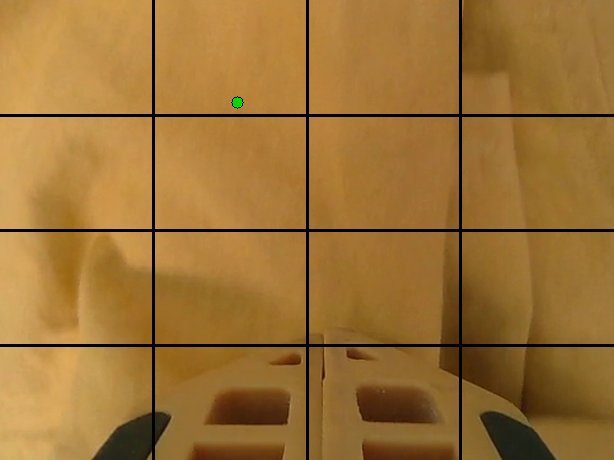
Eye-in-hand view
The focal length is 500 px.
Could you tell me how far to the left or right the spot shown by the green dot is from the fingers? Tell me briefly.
0.019 m left or so.
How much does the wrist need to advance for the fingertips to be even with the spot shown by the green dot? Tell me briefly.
0.032 m forward.
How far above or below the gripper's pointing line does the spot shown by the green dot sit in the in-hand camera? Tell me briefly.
Moving 0.039 m up aligns it.
